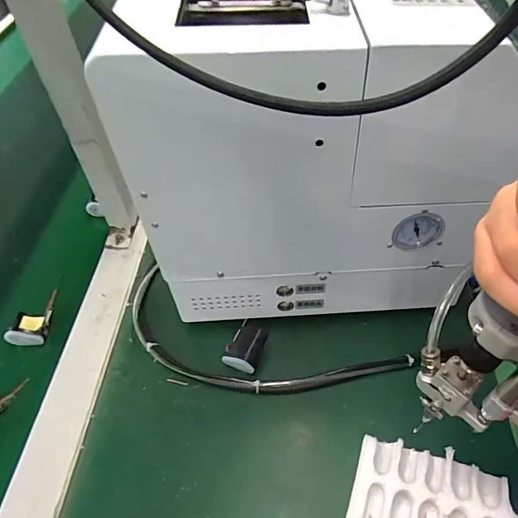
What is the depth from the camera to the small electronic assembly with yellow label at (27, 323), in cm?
47.5
